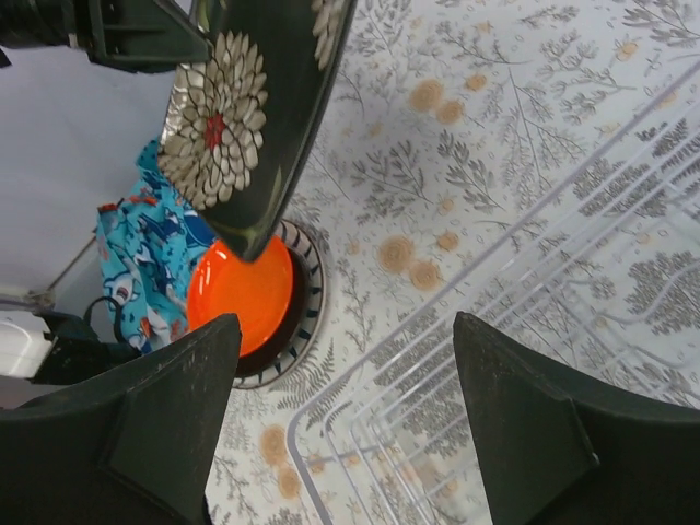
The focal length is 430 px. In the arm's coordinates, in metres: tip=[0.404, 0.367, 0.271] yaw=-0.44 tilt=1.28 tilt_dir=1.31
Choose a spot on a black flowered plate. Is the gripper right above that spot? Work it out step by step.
Black flowered plate: at (246, 109)
Spot straight below the gripper: (505, 383)
Error right in the picture: about -0.105 m
Error up in the picture: about 0.166 m
Picture right, in the arm's axes = (cos(yaw), sin(yaw)) = (cos(-0.44), sin(-0.44)) = (0.905, -0.426)
Picture up, in the arm's axes = (-sin(yaw), cos(yaw)) = (0.426, 0.905)
Move = error right * picture right + error up * picture up = -0.105 * (0.905, -0.426) + 0.166 * (0.426, 0.905) = (-0.024, 0.195) m
Target = tip + move = (0.404, 0.367) + (-0.024, 0.195) = (0.380, 0.562) m
Length of the move = sqrt((-0.024)^2 + 0.195^2) = 0.196 m
Lined up (within 0.02 m)? 0.196 >= 0.02, so no
